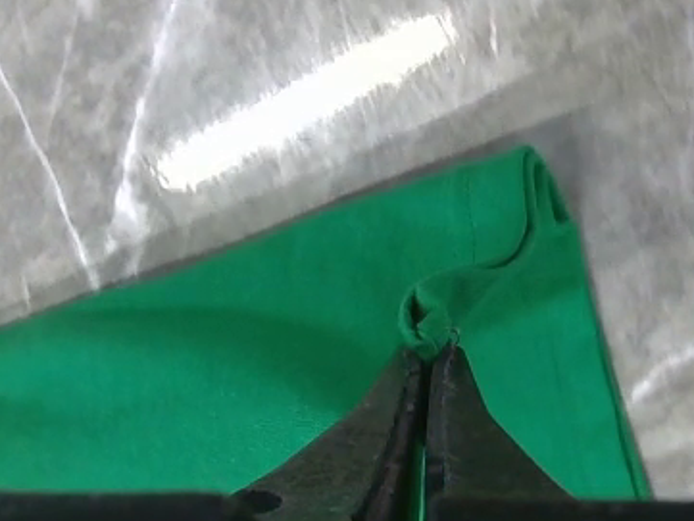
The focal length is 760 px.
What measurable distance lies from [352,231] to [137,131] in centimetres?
7.9

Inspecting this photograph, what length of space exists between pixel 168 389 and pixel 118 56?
0.12 m

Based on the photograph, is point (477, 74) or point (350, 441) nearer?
point (350, 441)

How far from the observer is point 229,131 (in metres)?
0.24

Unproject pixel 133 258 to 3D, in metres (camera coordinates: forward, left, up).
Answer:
(0.277, 0.074, 0.001)

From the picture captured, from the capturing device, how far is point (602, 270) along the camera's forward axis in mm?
214

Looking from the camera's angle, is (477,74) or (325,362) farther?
(325,362)

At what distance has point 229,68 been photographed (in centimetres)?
23.5

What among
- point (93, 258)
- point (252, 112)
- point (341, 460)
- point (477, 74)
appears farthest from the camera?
point (93, 258)

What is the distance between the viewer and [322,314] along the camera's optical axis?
251 mm

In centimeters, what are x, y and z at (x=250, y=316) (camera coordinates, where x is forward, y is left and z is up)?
(26.3, 3.2, -1.9)

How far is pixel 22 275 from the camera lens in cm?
30.1

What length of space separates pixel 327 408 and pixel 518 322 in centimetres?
7.9

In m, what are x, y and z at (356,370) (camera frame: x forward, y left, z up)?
(0.255, -0.004, -0.037)

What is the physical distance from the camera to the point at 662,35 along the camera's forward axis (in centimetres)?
18.5

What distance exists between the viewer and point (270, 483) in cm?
8.3

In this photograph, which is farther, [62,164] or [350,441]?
[62,164]

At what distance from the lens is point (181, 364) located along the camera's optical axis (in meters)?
0.28

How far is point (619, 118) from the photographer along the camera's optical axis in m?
0.20

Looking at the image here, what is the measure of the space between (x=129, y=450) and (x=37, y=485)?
52mm

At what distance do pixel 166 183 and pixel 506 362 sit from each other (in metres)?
0.13

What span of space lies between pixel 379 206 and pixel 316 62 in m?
0.05

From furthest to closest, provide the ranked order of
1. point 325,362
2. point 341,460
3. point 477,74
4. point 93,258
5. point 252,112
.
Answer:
point 93,258 → point 325,362 → point 252,112 → point 477,74 → point 341,460
